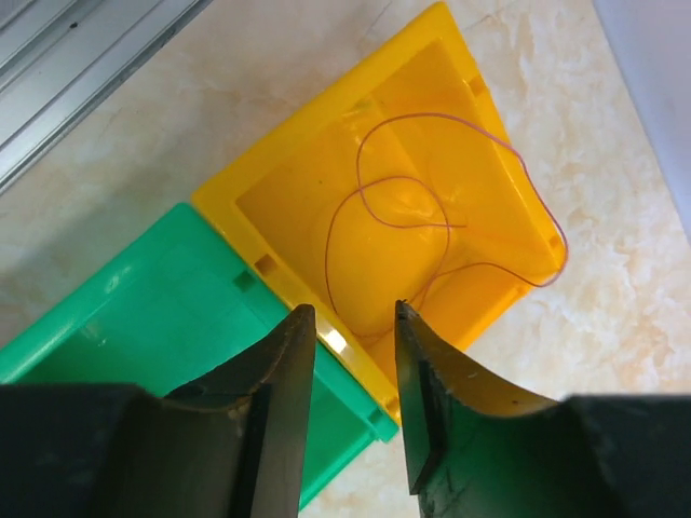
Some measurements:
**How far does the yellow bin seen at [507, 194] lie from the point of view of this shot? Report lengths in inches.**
around 8.0 inches

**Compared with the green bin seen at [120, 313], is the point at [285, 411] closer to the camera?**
yes

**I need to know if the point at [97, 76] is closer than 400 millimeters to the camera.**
yes

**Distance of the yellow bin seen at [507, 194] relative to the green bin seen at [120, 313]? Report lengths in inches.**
around 7.9 inches

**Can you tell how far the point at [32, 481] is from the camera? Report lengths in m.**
around 0.030 meters

